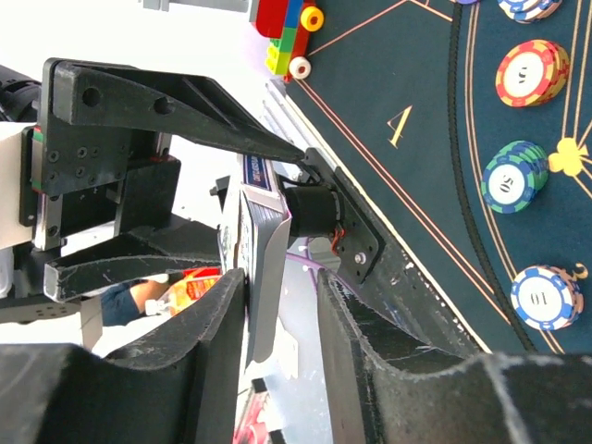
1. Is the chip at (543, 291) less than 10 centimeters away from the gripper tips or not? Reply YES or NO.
NO
